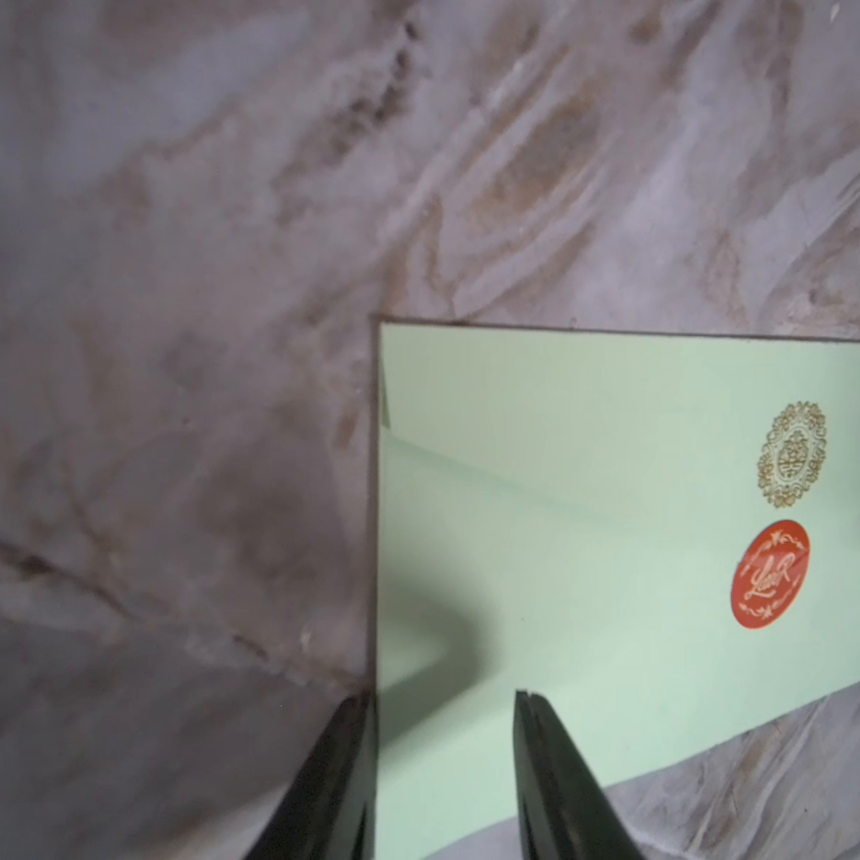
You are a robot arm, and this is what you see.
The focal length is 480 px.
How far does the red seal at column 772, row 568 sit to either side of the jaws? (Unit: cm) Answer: 9.2 cm to the right
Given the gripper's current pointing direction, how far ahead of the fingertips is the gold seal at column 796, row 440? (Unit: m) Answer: about 0.050 m
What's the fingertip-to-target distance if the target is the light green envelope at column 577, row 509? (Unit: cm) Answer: about 4.7 cm
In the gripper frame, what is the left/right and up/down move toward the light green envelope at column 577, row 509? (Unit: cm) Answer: 2.8 cm to the right, then 3.0 cm up
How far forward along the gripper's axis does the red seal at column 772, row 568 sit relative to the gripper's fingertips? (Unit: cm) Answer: about 4.4 cm
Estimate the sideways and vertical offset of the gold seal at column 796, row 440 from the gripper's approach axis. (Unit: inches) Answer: 3.6 in to the right, then 1.3 in up
